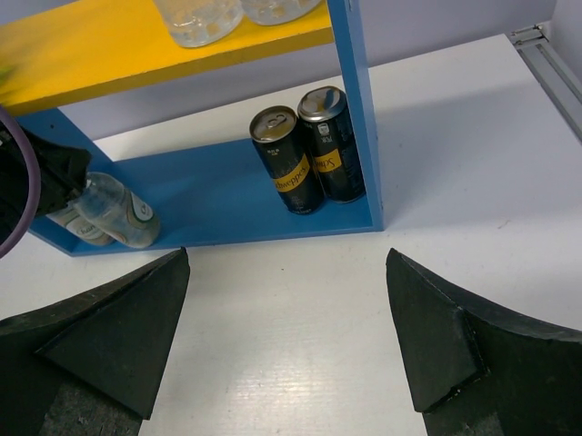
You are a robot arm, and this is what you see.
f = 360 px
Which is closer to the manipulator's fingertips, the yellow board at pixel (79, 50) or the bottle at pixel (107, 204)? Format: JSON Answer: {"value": "yellow board"}
